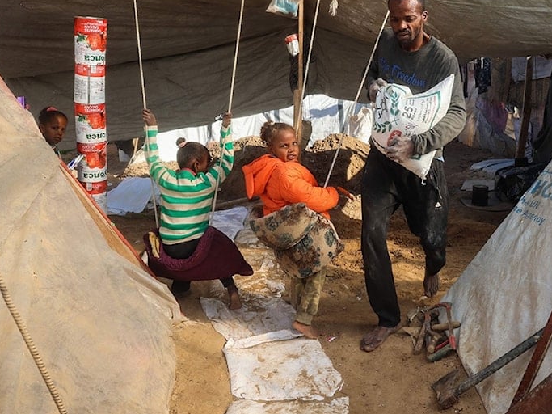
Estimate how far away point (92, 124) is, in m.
3.37
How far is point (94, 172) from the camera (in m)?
3.45
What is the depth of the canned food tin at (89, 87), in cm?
333.8
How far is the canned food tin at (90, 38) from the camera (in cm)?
326.6
